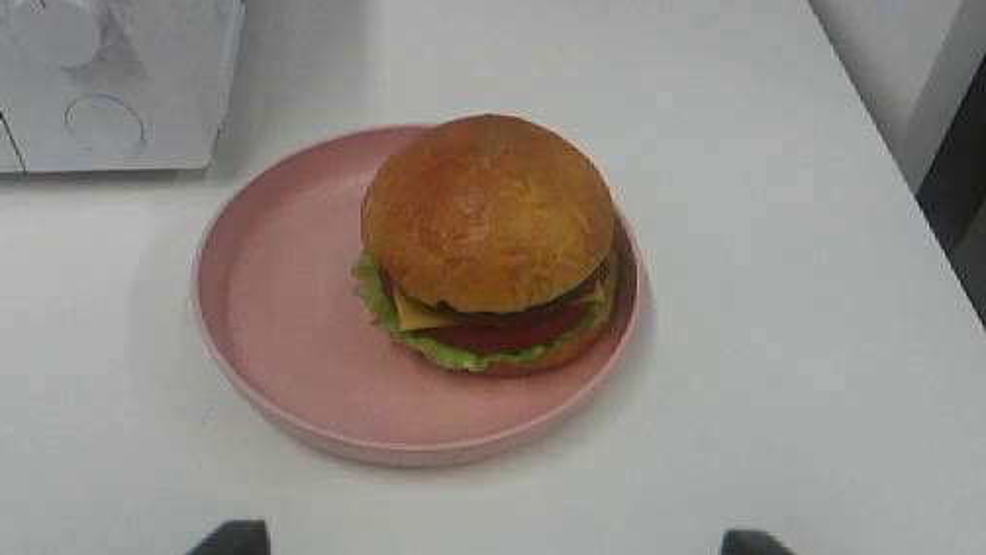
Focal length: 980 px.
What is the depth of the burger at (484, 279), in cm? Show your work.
Actual size ≈ 10.7 cm
Edge pixels: (473, 371), (505, 116)
Size in pixels = √((505 - 473)² + (371 - 116)²) = 257 px
Depth = focal length · actual size / size in pixels = 980 · 10.7 / 257 = 40.8 cm
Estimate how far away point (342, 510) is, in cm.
39.6
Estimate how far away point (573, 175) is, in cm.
40.4
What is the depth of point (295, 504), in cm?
39.7
